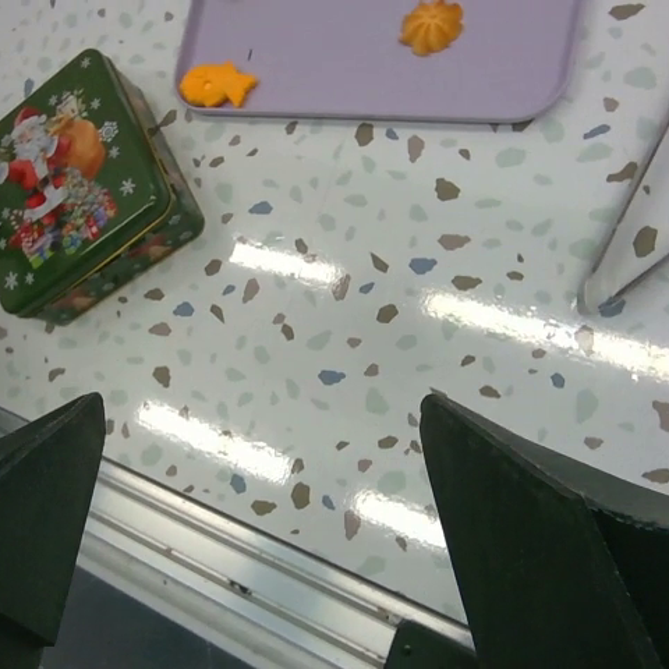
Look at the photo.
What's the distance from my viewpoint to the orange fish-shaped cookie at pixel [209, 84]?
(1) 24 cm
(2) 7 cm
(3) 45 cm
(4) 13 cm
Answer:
3
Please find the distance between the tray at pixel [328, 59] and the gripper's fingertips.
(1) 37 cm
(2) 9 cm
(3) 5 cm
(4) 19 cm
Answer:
1
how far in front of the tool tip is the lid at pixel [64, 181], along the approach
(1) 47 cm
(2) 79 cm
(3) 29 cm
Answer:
3
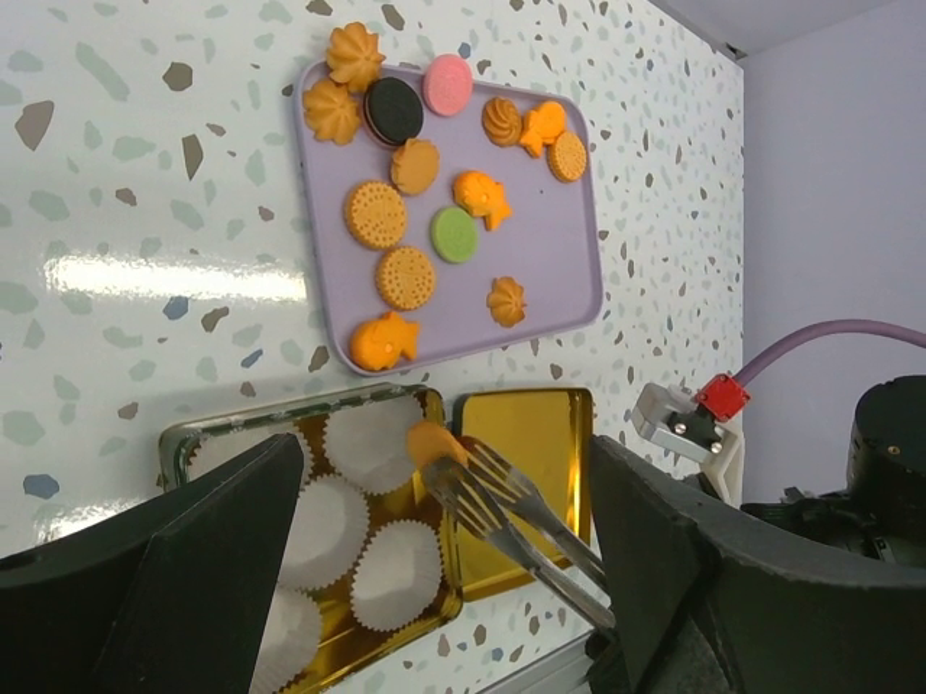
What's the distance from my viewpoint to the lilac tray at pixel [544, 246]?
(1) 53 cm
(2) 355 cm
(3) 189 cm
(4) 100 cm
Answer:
1
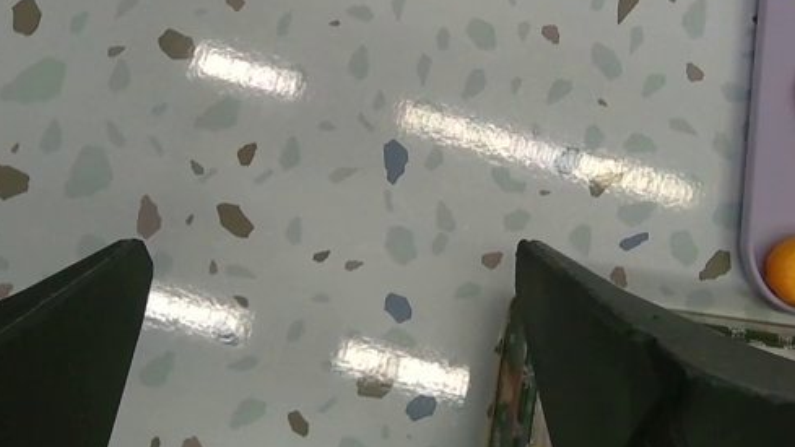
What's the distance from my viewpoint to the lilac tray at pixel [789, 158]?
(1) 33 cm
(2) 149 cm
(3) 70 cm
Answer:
1
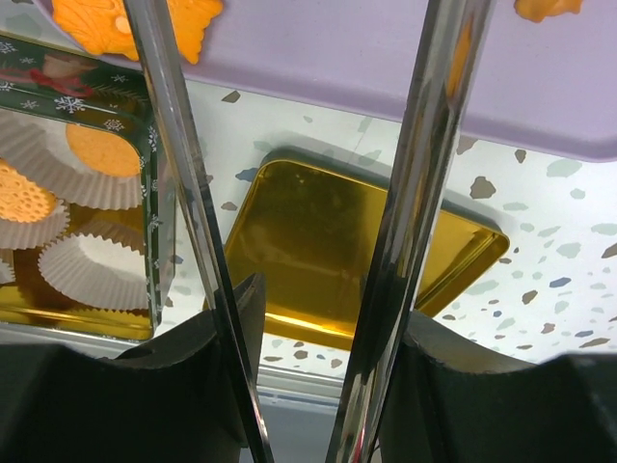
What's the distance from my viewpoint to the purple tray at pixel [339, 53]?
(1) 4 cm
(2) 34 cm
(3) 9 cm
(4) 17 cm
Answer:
4
